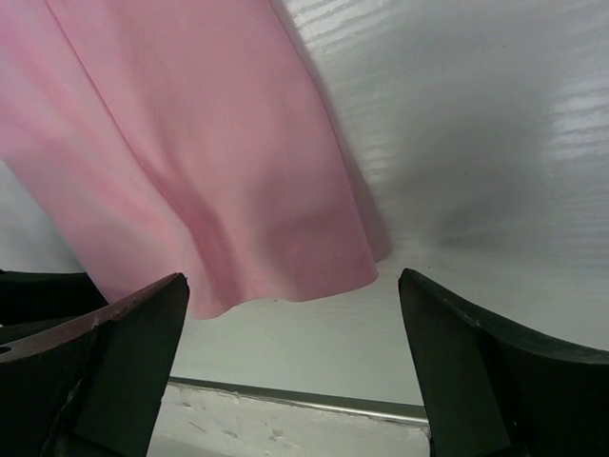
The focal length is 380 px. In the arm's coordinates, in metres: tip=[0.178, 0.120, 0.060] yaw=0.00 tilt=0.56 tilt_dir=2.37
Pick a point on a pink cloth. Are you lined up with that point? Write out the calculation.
Pink cloth: at (166, 128)
Spot straight below the gripper: (327, 237)
Offset right in the picture ≈ -0.082 m
Offset up in the picture ≈ 0.046 m
Picture right, in the arm's axes = (cos(yaw), sin(yaw)) = (cos(0.00), sin(0.00)) = (1.000, 0.000)
Picture up, in the arm's axes = (-sin(yaw), cos(yaw)) = (0.000, 1.000)
Move = offset right × picture right + offset up × picture up = -0.082 × (1.000, 0.000) + 0.046 × (0.000, 1.000) = (-0.082, 0.046) m
New position = tip + move = (0.178, 0.120) + (-0.082, 0.046) = (0.096, 0.166) m
Distance to move = √((-0.082)² + 0.046²) = 0.094 m
Lined up (within 0.02 m)? 0.094 ≥ 0.02, so no
